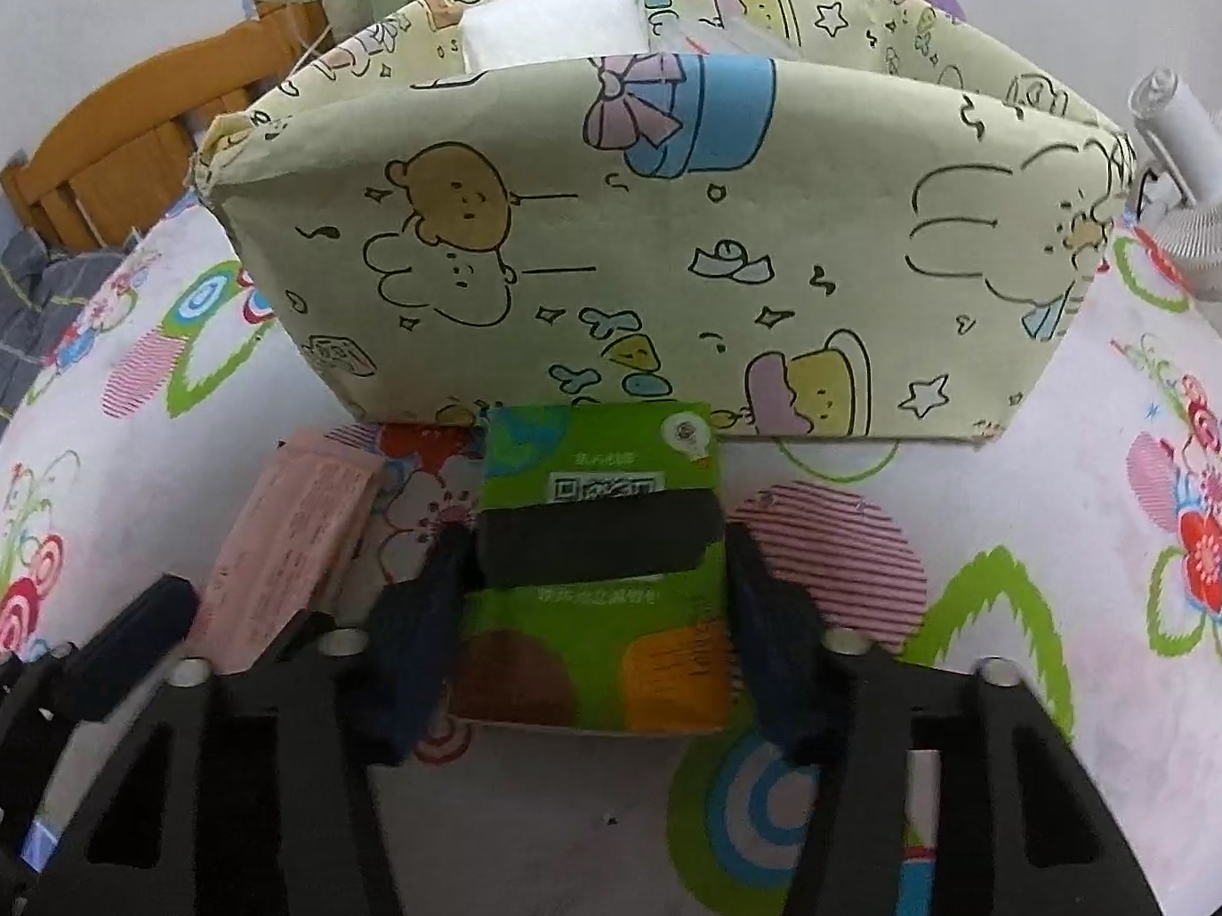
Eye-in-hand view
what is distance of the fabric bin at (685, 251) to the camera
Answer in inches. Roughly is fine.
Depth: 4 inches.
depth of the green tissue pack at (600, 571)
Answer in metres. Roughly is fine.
0.10 metres.
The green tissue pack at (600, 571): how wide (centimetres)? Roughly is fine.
I'd say 5 centimetres.
